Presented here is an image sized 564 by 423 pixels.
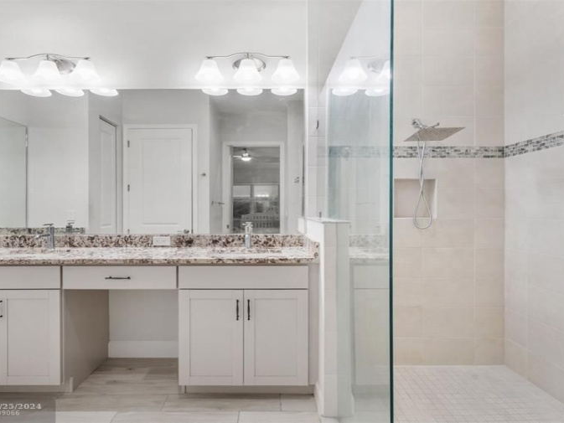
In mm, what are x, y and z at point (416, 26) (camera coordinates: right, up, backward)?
(892, 1239, -2489)

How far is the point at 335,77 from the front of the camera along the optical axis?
1.69m

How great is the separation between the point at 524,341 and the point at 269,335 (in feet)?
5.30

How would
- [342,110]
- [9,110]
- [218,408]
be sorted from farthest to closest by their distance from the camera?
[9,110]
[218,408]
[342,110]

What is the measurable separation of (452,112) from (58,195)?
8.81ft

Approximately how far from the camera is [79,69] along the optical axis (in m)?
2.37

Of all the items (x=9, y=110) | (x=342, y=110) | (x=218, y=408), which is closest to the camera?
(x=342, y=110)

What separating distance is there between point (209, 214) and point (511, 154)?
2.01 metres

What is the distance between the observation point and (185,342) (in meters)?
1.93

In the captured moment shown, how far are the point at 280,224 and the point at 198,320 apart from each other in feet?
2.78

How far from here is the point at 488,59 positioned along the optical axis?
250cm

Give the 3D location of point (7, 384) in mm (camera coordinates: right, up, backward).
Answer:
(-1448, -911, -1865)

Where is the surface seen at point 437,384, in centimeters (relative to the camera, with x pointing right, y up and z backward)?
(93, -104, -224)

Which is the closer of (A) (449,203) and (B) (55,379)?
(B) (55,379)

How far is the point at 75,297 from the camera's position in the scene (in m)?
2.01

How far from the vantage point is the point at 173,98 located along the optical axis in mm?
2418

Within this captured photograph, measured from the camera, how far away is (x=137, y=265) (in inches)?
75.5

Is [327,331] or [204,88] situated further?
[204,88]

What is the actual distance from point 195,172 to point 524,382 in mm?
2417

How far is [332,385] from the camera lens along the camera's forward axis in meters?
1.78

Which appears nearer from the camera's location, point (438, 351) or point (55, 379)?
point (55, 379)

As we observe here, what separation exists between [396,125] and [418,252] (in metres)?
0.87

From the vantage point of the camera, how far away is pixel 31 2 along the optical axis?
2351 millimetres
